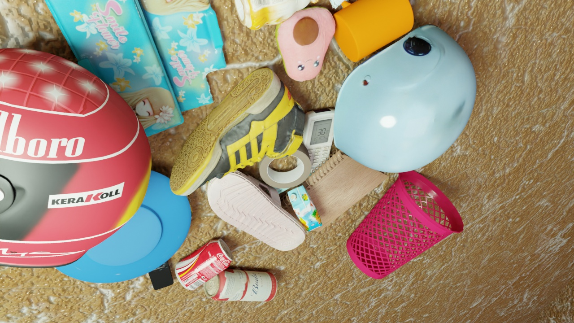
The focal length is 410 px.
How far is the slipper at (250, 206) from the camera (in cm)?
77.9
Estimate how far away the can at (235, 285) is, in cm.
92.2
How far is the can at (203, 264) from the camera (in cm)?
82.0
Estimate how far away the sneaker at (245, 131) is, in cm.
65.3
